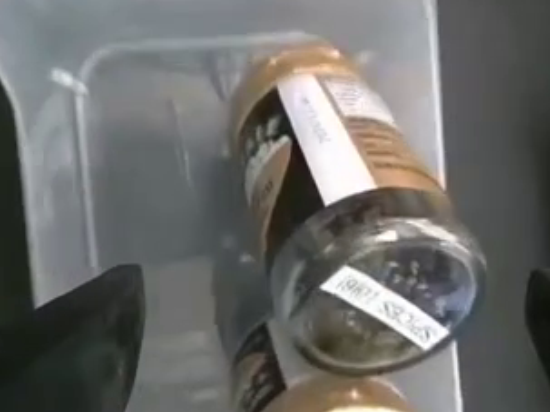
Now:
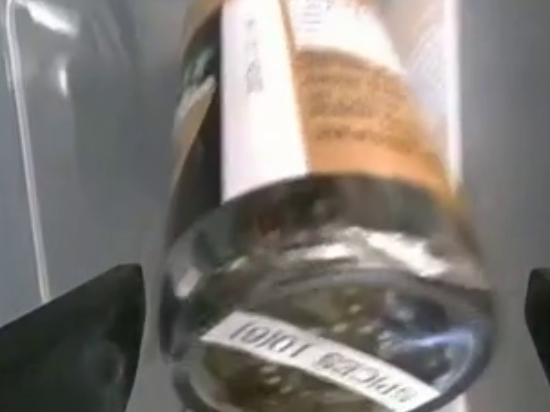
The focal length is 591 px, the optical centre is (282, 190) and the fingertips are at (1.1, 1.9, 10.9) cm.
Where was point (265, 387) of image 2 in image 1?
[345, 330]
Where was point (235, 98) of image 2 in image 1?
[311, 147]
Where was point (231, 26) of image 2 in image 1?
[291, 102]
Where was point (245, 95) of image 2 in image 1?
[319, 145]
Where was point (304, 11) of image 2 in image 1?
[341, 92]
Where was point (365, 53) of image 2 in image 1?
[384, 118]
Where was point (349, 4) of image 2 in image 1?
[364, 87]
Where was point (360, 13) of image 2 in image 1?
[372, 93]
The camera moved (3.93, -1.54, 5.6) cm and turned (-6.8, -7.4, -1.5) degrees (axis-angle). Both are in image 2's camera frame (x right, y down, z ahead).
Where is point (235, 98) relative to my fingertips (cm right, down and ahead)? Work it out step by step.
Same point in image 1: (311, 147)
Lens distortion: small
Corrected for the turn = (311, 147) rotated by (6.8, 7.4, 1.5) degrees = (392, 76)
Parallax in x = 392 - 235 = 157 px
Pixels from centre = 392 - 282 = 110 px
Depth = (focal length · move right - pixels from centre · move ahead) / parallax = (591 · 3.93 - 110 · 5.6) / 157 = (2322.63 - 616) / 157 = 1706.63 / 157 = 10.9 cm
Right of the camera = (x - centre x) · depth / focal length = (235 - 282) · 10.9 / 591 = -0.9 cm
Down from the camera = (y - centre y) · depth / focal length = (98 - 190) · 10.9 / 591 = -1.7 cm
From the fingertips = (right, down, depth) - fingertips = (-0.9, -1.7, 10.9) - (1.1, 1.9, 10.9) = (-2.0, -3.6, 0.0) cm
Would closing now pinch that exact spot? no
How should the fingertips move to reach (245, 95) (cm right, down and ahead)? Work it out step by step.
Same point in image 1: (319, 145)
Lens distortion: small
Corrected for the turn = (319, 145) rotated by (6.8, 7.4, 1.5) degrees = (400, 74)
Parallax in x = 400 - 245 = 155 px
Pixels from centre = 400 - 282 = 118 px
Depth = (focal length · move right - pixels from centre · move ahead) / parallax = (591 · 3.93 - 118 · 5.6) / 155 = (2322.63 - 660.8) / 155 = 1661.83 / 155 = 10.7 cm
Right of the camera = (x - centre x) · depth / focal length = (245 - 282) · 10.7 / 591 = -0.7 cm
Down from the camera = (y - centre y) · depth / focal length = (95 - 190) · 10.7 / 591 = -1.7 cm
From the fingertips = (right, down, depth) - fingertips = (-0.7, -1.7, 10.7) - (1.1, 1.9, 10.9) = (-1.8, -3.6, -0.2) cm
Would closing now pinch that exact spot? no
